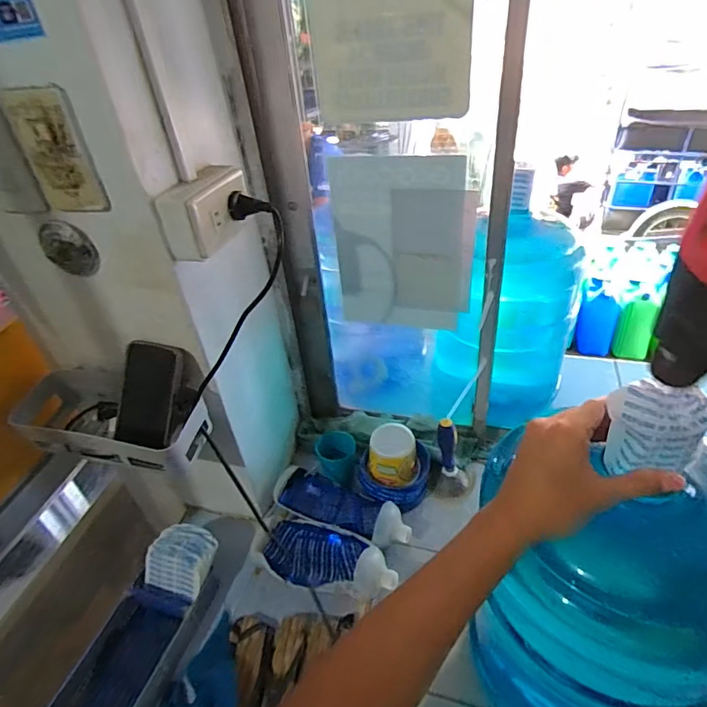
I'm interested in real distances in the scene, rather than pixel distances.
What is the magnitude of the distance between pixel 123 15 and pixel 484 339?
62.8 centimetres

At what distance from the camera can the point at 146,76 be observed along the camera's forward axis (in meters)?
0.482

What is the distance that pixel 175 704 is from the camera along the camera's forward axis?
0.626 metres

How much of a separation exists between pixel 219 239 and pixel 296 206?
8.63 inches

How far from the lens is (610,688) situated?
0.431m

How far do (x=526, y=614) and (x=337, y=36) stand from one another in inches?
27.19

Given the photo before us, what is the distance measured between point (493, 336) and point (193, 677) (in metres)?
0.666

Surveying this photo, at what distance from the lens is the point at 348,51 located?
610mm

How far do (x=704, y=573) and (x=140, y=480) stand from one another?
2.958ft

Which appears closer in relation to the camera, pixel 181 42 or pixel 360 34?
pixel 181 42

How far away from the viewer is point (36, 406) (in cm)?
69.4

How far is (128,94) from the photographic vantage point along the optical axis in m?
0.469

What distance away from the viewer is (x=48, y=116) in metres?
0.467

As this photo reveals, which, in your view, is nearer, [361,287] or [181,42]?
[181,42]

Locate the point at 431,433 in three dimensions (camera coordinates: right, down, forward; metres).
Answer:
(0.149, 0.152, 0.910)

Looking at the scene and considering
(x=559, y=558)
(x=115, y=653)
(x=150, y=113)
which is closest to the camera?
(x=559, y=558)

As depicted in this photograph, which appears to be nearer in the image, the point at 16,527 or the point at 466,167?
the point at 466,167

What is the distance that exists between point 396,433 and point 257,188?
0.457 m

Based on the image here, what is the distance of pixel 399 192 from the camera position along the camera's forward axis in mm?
695

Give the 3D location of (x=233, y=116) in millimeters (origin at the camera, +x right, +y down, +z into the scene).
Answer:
(-162, -318, 638)

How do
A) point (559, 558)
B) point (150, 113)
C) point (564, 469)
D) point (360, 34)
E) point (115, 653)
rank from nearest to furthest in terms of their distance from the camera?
point (564, 469)
point (559, 558)
point (150, 113)
point (360, 34)
point (115, 653)

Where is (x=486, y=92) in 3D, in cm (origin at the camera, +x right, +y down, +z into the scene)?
(16.6, -32.5, 59.3)

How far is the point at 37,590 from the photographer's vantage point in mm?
771
